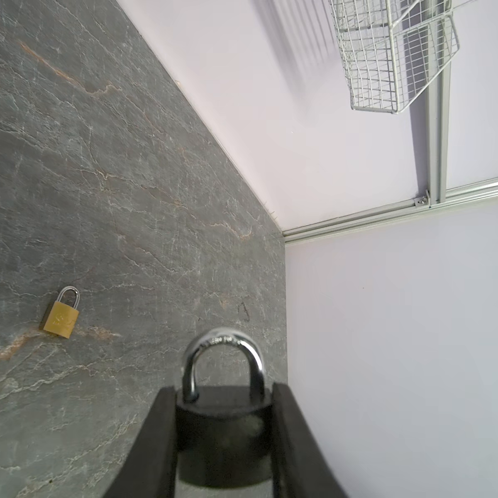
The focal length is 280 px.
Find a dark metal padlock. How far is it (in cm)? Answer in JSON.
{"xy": [222, 413], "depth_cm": 7.8}
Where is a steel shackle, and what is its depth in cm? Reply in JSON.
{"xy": [228, 336], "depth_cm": 8.9}
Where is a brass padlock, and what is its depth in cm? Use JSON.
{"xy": [62, 313], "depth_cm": 24.4}
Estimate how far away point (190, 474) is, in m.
0.061
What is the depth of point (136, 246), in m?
0.345
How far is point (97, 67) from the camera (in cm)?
34.6
